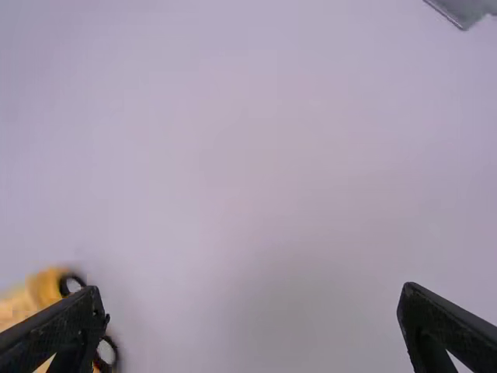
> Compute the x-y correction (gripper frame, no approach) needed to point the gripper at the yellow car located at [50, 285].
The sideways and vertical offset from the gripper's axis to the yellow car located at [50, 285] is 0.141 m to the left and 0.081 m down.
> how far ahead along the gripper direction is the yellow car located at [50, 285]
The yellow car located at [50, 285] lies ahead of the gripper tips, along the gripper axis, by 0.091 m.
